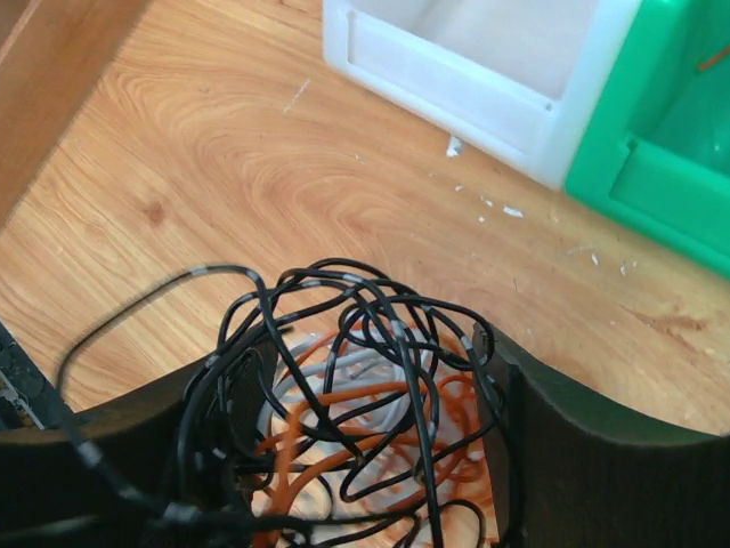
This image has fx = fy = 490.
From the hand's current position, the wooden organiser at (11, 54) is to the left.
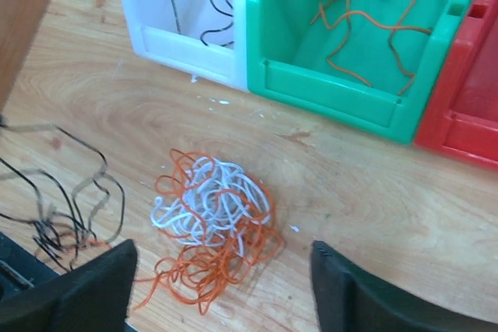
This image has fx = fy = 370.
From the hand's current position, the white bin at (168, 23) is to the left.
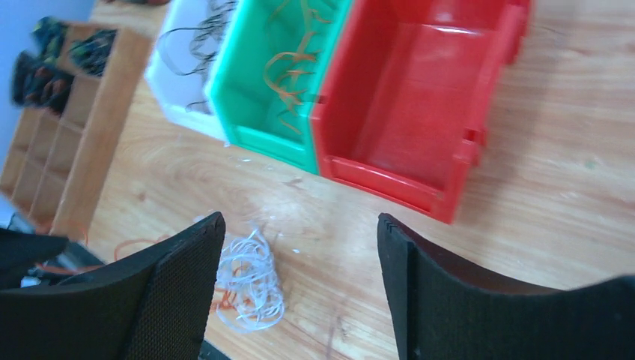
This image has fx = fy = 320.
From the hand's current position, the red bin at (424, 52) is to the right.
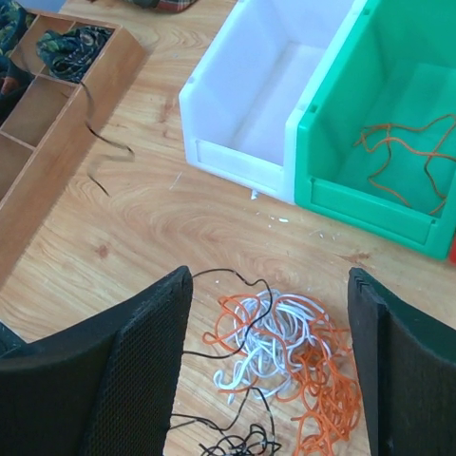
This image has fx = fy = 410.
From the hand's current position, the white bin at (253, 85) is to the left.
